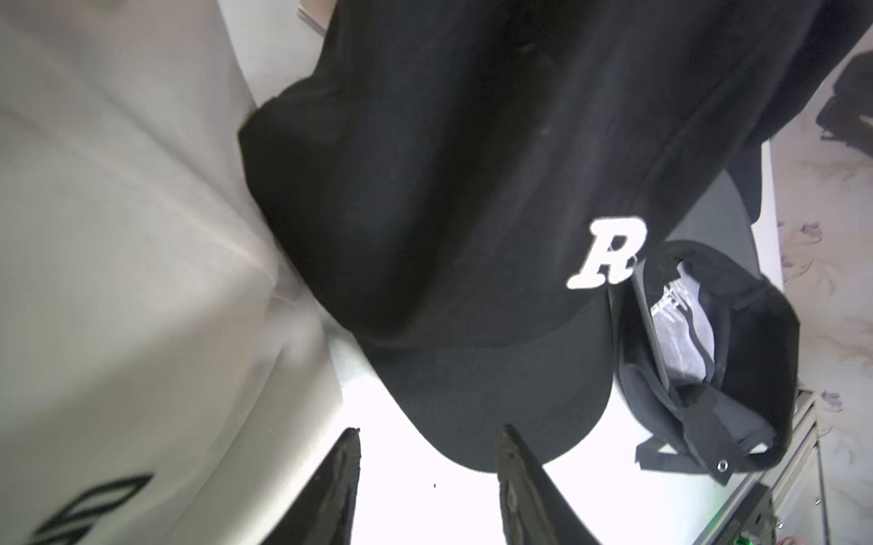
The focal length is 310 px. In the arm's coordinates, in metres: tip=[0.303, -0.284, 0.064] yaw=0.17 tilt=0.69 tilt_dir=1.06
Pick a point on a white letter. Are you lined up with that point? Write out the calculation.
White letter: pixel (607, 228)
Going straight down, the gripper lands at: (378, 389)
Gap right in the picture ≈ 0.066 m
Gap up in the picture ≈ 0.066 m
Picture right, in the arm's axes = (cos(yaw), sin(yaw)) = (cos(0.17), sin(0.17)) = (0.986, 0.169)
Picture up, in the arm's axes = (-sin(yaw), cos(yaw)) = (-0.169, 0.986)
Move = gap right × picture right + gap up × picture up = 0.066 × (0.986, 0.169) + 0.066 × (-0.169, 0.986) = (0.054, 0.076) m
Goal = tip + move = (0.303, -0.284) + (0.054, 0.076) = (0.357, -0.208) m
Length of the move = √(0.054² + 0.076²) = 0.093 m
Lined up (within 0.02 m)? 0.093 ≥ 0.02, so no
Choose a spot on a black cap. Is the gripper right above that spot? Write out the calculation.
Black cap: pixel (477, 127)
Going straight down, the gripper lands at: (378, 389)
Gap right in the picture ≈ -0.007 m (measured parallel to the ground, though from here the point appears right of the landing spot)
Gap up in the picture ≈ 0.077 m
Picture right, in the arm's axes = (cos(yaw), sin(yaw)) = (cos(0.17), sin(0.17)) = (0.986, 0.169)
Picture up, in the arm's axes = (-sin(yaw), cos(yaw)) = (-0.169, 0.986)
Move = gap right × picture right + gap up × picture up = -0.007 × (0.986, 0.169) + 0.077 × (-0.169, 0.986) = (-0.020, 0.075) m
Goal = tip + move = (0.303, -0.284) + (-0.020, 0.075) = (0.283, -0.209) m
Length of the move = √((-0.020)² + 0.075²) = 0.078 m
Lined up (within 0.02 m)? 0.078 ≥ 0.02, so no
